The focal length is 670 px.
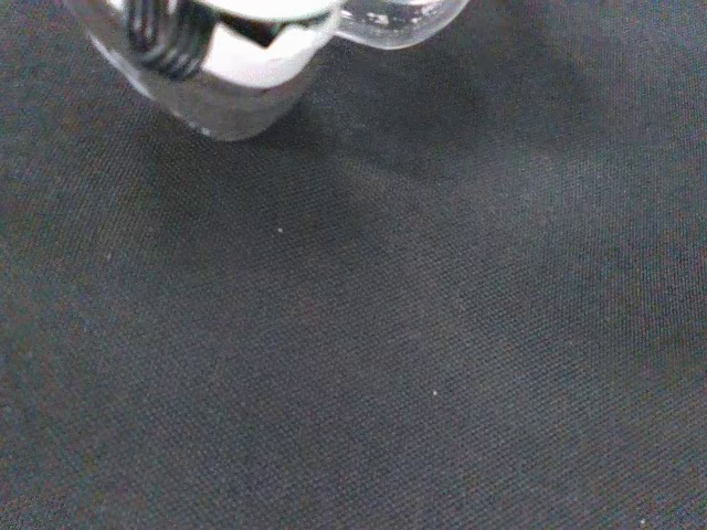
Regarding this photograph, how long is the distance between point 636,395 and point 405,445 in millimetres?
43

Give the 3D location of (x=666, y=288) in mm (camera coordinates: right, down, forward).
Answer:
(59, 4, 130)

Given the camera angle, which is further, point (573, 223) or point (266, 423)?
point (573, 223)

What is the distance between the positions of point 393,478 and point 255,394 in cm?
2.5

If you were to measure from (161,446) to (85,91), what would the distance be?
0.067 meters

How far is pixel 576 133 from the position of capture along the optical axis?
14.3cm

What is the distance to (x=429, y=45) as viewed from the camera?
0.145 metres

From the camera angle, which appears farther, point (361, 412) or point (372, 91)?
point (372, 91)

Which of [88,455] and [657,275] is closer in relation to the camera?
[88,455]

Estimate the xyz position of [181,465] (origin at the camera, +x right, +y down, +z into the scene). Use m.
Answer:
(-0.026, 0.030, 0.102)

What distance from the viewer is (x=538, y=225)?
13.1cm

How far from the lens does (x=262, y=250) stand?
0.118 meters

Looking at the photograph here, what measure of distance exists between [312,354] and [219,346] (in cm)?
1.5

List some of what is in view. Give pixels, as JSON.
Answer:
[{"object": "weighing funnel", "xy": [397, 17]}]

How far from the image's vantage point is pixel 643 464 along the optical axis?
11.5cm

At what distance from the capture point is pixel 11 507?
9.5cm

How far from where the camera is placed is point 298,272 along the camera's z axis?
11.8cm

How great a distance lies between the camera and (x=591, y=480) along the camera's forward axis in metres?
0.111
